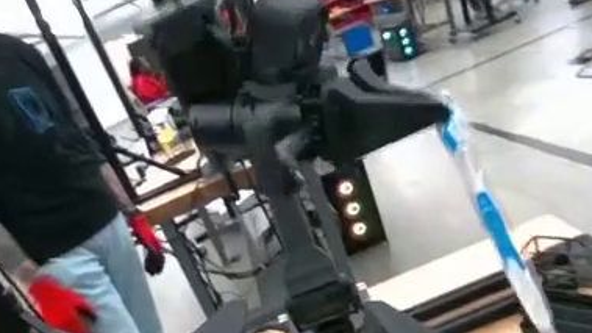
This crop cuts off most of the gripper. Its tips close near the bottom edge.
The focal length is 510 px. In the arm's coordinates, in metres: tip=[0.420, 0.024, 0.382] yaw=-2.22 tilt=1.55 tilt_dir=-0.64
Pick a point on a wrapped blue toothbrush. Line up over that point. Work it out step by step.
Wrapped blue toothbrush: at (485, 208)
Going straight down, the gripper lands: below the picture
Offset right in the picture ≈ 0.103 m
Offset up in the picture ≈ 0.216 m
Picture right, in the arm's axes = (cos(yaw), sin(yaw)) = (cos(-2.22), sin(-2.22)) = (-0.605, -0.797)
Picture up, in the arm's axes = (-sin(yaw), cos(yaw)) = (0.797, -0.605)
Move = offset right * picture right + offset up * picture up = 0.103 * (-0.605, -0.797) + 0.216 * (0.797, -0.605) = (0.110, -0.213) m
Target = tip + move = (0.420, 0.024) + (0.110, -0.213) = (0.530, -0.189) m
Length of the move = sqrt(0.110^2 + (-0.213)^2) = 0.240 m
Lined up already (within 0.02 m)? 0.240 >= 0.02, so no
